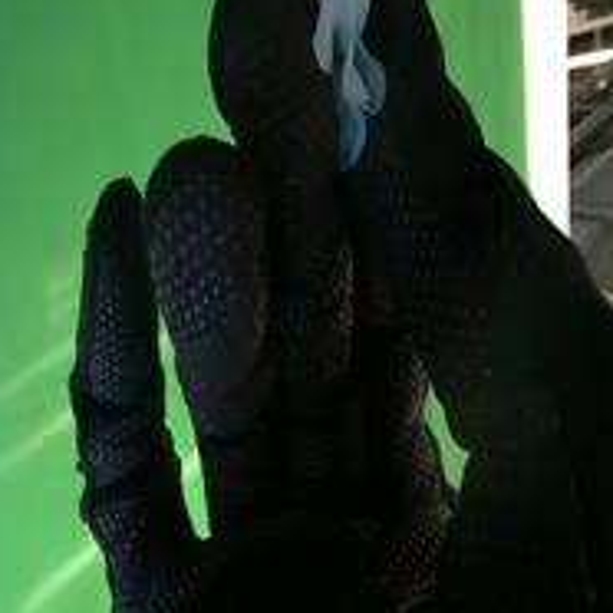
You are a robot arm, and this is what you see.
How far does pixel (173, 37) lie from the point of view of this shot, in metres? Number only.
0.65
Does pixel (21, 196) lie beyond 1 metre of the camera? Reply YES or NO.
NO
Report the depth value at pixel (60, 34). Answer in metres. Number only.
0.58
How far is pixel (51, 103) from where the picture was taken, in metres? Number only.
0.59
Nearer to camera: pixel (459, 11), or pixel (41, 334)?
pixel (41, 334)
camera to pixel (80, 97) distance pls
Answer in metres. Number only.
0.60
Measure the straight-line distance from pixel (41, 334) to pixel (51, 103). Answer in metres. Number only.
0.21
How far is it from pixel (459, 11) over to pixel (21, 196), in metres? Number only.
0.89
